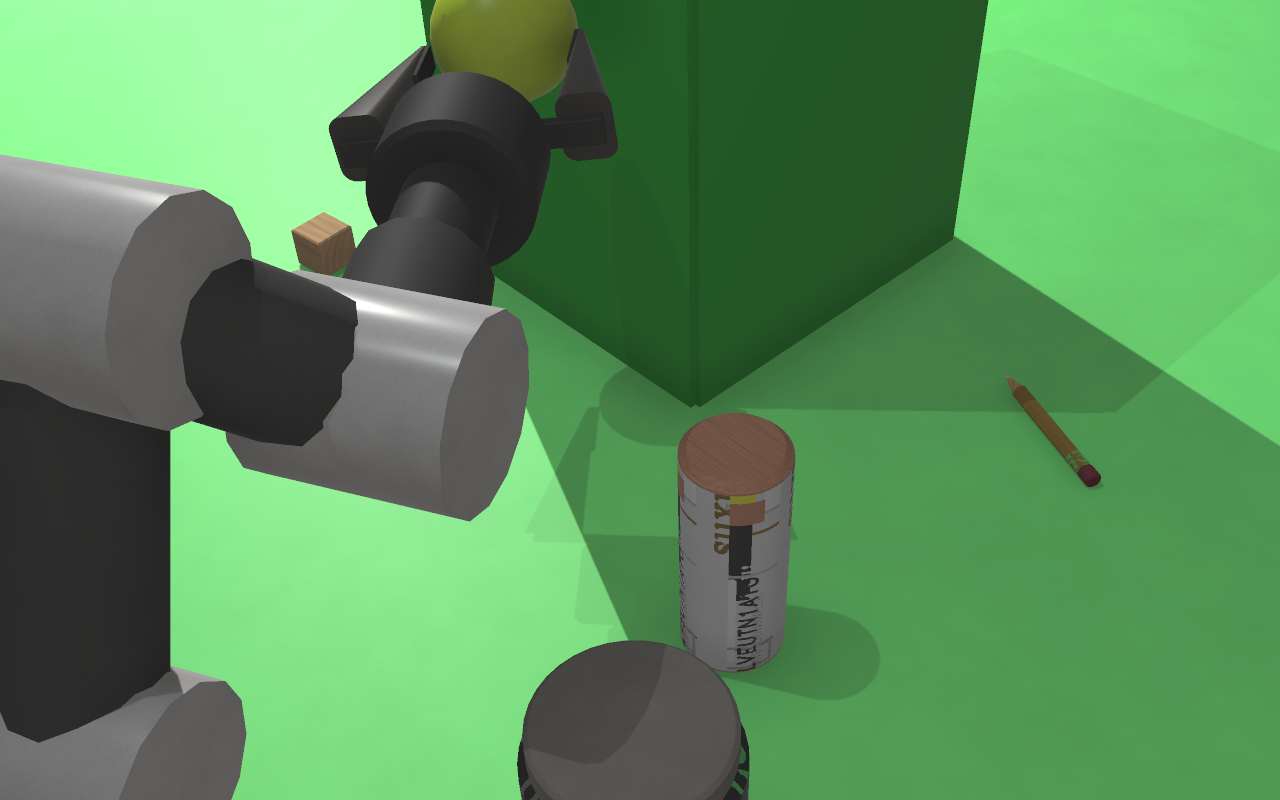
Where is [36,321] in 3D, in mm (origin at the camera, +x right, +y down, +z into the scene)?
(-165, -21, 367)

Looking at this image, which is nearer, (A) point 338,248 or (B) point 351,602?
(B) point 351,602

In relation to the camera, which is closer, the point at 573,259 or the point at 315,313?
the point at 315,313

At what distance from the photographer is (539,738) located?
1.606 feet

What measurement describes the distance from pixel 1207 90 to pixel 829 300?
1.466 feet

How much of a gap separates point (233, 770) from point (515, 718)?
8.03 inches

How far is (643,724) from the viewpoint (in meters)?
0.493

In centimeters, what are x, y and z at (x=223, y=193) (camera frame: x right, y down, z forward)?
(-31.7, -15.7, 102.4)

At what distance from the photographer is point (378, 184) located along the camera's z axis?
0.550m

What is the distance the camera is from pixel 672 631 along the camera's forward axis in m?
0.695

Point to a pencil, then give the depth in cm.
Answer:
(1054, 434), 78.4 cm

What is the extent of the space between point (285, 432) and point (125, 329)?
68 mm

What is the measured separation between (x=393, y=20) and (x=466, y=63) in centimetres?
63.5

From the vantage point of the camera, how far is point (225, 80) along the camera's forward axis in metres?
1.159

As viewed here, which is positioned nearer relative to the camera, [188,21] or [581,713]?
[581,713]

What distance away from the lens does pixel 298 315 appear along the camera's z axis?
414mm

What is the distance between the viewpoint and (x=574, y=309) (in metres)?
0.872

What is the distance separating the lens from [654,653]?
0.517 meters
